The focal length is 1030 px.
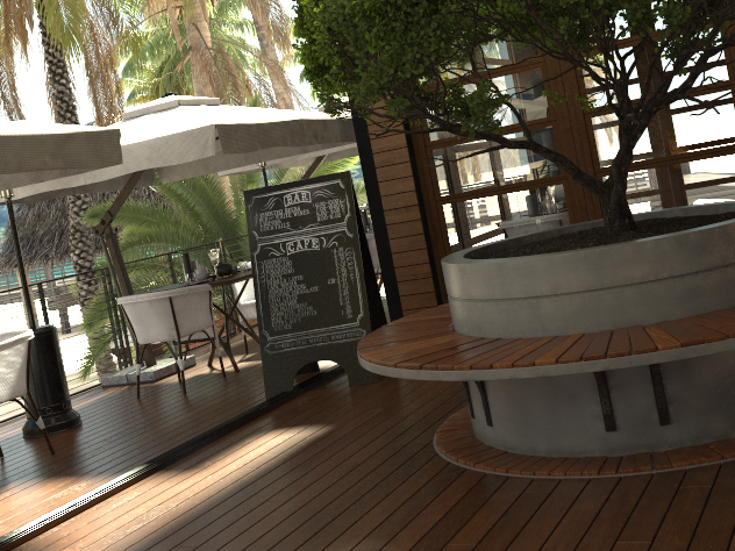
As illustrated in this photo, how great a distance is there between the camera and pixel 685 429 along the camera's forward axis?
162 inches

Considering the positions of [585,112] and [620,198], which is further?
[585,112]

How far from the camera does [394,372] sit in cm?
429

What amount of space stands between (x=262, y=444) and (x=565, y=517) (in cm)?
234

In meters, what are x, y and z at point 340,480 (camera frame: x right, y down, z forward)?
(-0.12, 0.91, 4.66)

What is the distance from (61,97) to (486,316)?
12.1 m

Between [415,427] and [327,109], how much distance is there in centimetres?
169

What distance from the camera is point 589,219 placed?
7.76 metres

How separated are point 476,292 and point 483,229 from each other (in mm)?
3698

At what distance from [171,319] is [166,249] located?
679cm

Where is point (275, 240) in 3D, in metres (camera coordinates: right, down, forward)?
(-0.63, -0.24, 7.04)

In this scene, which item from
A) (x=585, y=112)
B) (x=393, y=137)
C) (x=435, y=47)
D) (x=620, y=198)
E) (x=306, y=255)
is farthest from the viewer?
(x=393, y=137)

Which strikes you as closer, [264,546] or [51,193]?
[264,546]

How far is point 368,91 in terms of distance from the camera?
3.96m

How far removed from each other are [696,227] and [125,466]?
3272 millimetres

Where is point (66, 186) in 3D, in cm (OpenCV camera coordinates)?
(-221, -66, 755)

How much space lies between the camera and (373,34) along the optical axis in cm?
374

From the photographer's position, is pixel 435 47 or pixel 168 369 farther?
pixel 168 369

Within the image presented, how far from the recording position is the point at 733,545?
10.4 ft

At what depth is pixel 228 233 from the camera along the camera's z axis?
15139mm

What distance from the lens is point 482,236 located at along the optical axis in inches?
321

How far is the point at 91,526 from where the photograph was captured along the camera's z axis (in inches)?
185

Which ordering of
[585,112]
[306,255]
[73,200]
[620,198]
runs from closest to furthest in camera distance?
[620,198] < [306,255] < [585,112] < [73,200]
